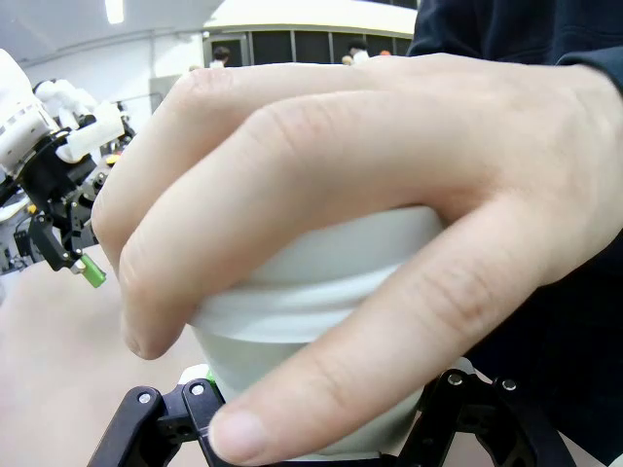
Point 202,53 is at a depth of 5496 mm.
Of point 351,265 and point 76,22, the lower depth value goes to point 351,265.
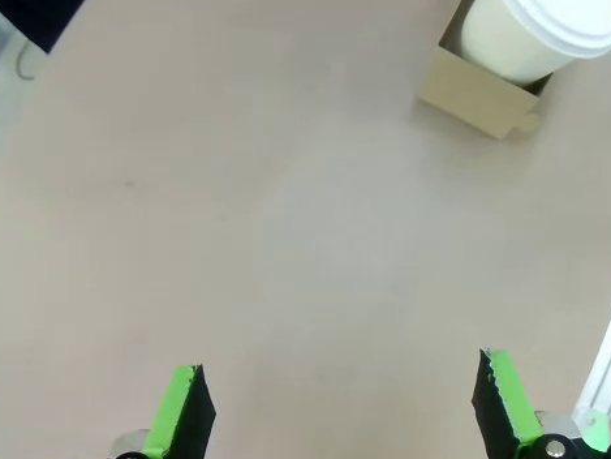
The carrier at 478,101 is at a depth of 342 mm.
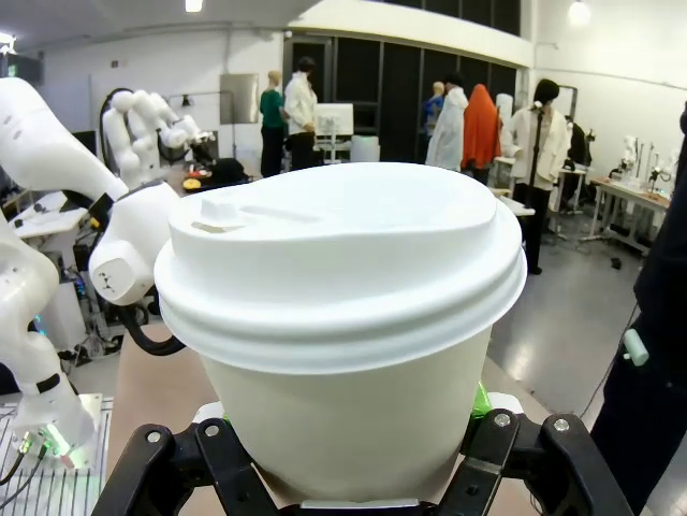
Point 279,135 is at a depth of 4522 mm.
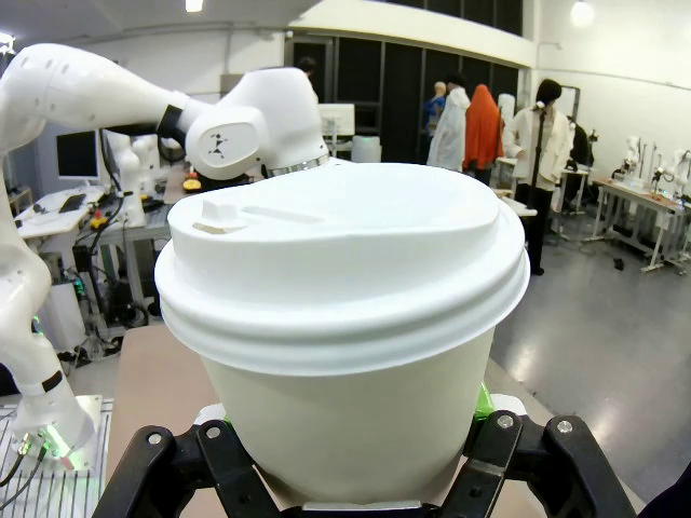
Point 529,52 is at a depth of 6702 mm.
